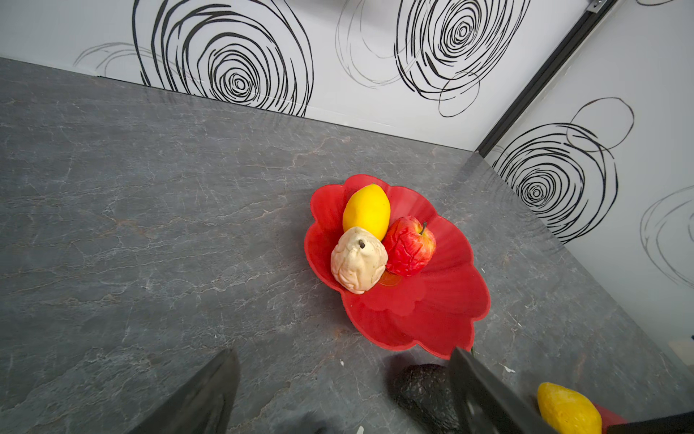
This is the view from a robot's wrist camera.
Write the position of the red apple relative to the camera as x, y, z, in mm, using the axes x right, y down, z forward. [80, 25, 303]
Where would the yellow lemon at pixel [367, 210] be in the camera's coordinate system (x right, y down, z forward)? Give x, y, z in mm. [29, -12, 313]
